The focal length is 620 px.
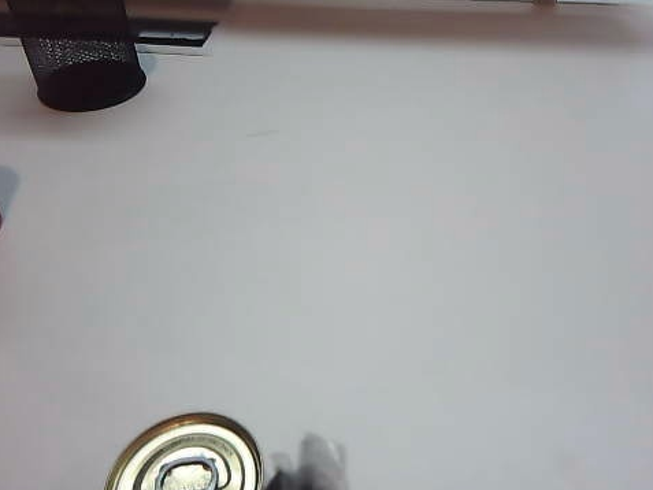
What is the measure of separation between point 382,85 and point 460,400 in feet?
1.006

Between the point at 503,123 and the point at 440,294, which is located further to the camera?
the point at 503,123

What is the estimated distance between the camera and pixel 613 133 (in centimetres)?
45.0

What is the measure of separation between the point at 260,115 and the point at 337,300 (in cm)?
20.4

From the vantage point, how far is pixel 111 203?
40.5 cm

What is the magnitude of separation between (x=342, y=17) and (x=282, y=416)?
18.08 inches

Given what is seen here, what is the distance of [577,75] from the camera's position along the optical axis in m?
0.518

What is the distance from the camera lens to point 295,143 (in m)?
0.452

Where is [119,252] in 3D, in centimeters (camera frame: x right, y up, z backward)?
(-12.0, -0.4, -36.9)

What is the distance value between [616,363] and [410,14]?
44.2 cm

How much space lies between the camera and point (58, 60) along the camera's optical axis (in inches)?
18.40

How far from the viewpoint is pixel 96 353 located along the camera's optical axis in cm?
31.3

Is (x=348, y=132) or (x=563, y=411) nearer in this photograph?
(x=563, y=411)

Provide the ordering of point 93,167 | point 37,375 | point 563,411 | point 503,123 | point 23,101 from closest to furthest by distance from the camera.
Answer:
1. point 563,411
2. point 37,375
3. point 93,167
4. point 503,123
5. point 23,101

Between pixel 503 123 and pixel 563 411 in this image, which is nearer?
pixel 563 411

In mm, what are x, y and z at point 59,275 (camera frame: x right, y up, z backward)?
(-149, -17, -356)

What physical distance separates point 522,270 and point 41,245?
279 millimetres

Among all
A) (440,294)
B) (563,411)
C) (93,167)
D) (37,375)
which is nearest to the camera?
(563,411)

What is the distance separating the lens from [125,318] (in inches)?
13.03

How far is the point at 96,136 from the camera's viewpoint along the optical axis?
1.526ft

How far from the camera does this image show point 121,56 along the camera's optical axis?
48.8cm

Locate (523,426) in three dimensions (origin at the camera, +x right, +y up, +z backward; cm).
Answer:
(8.8, -8.1, -27.5)

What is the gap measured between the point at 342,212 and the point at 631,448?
0.672 ft
